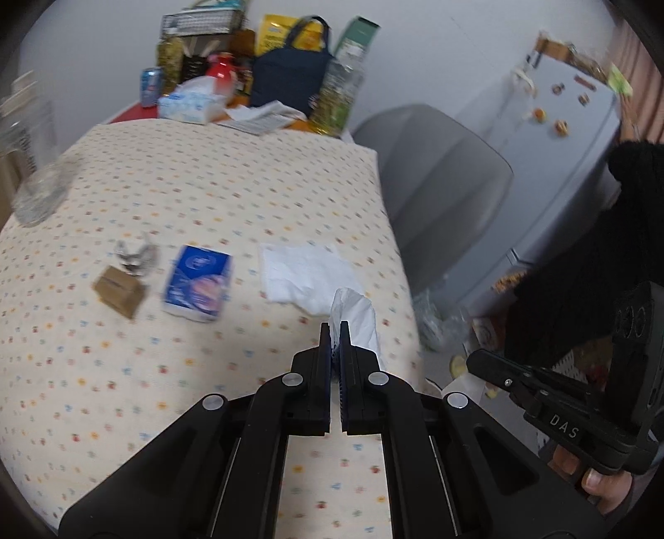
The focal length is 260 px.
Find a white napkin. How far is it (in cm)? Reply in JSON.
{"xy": [305, 275], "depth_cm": 26.6}
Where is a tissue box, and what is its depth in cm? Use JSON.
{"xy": [197, 287], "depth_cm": 19.8}
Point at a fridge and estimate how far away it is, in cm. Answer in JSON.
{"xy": [543, 221], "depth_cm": 70.0}
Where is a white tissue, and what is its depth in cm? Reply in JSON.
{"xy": [353, 307], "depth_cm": 15.2}
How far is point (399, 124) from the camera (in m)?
0.64
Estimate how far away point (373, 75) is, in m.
0.76
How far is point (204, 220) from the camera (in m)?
0.28
